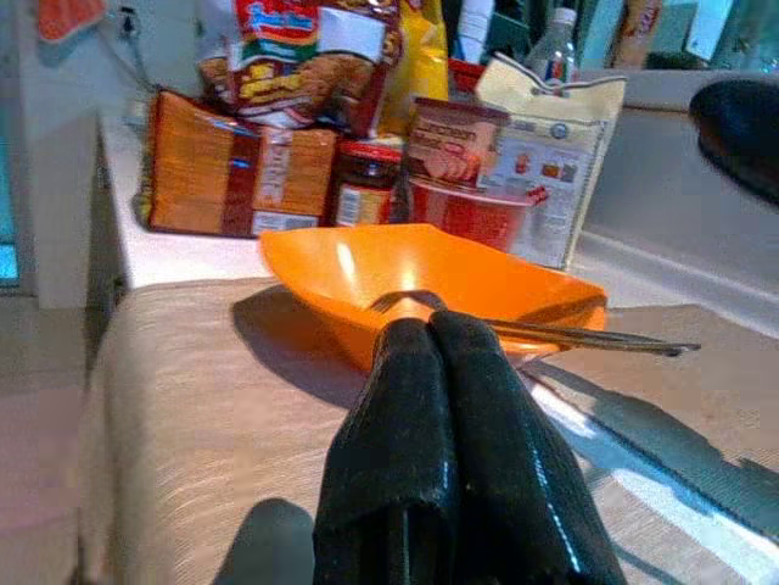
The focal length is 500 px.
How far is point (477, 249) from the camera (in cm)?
36.6
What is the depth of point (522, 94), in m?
0.561
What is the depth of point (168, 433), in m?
0.205
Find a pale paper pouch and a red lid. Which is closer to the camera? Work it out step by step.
Pale paper pouch: pixel (553, 145), depth ≈ 53.2 cm
Red lid: pixel (360, 149), depth ≈ 46.7 cm
Comparison: 46.7 < 53.2
Answer: red lid
